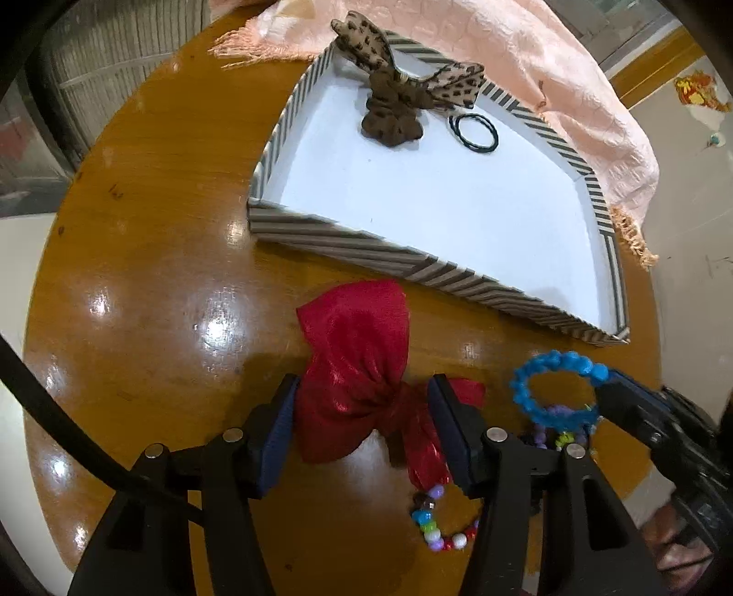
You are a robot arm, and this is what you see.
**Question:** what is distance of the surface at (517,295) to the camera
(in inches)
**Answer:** 5.3

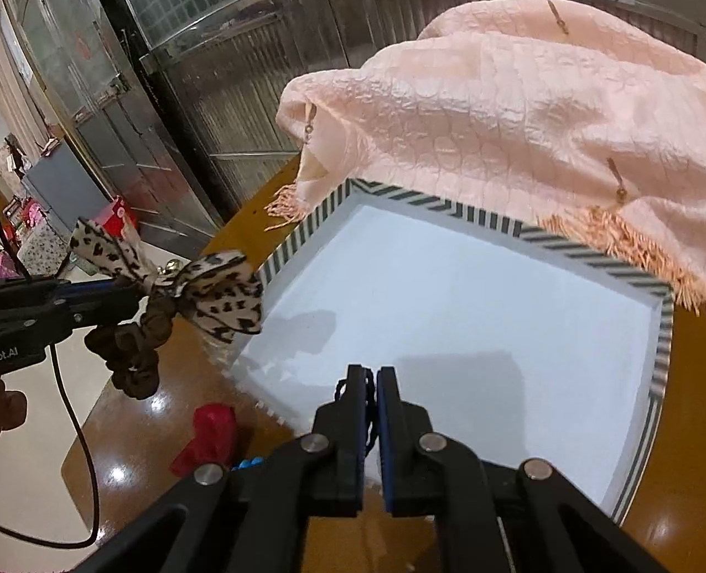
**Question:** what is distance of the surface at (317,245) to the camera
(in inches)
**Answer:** 13.2

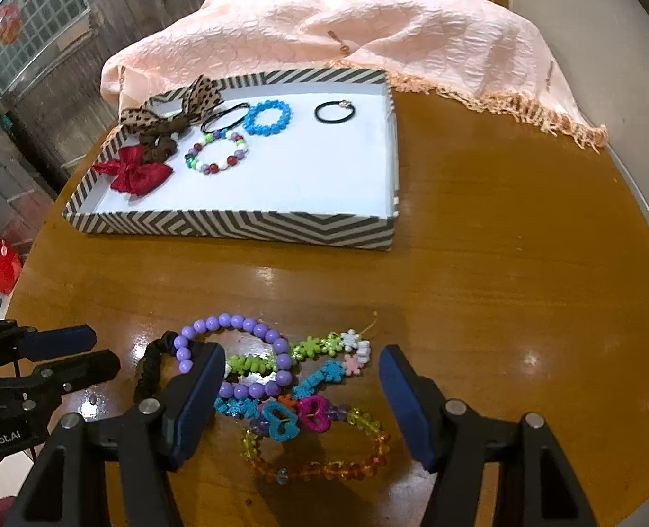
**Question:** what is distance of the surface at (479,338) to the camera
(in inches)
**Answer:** 6.3

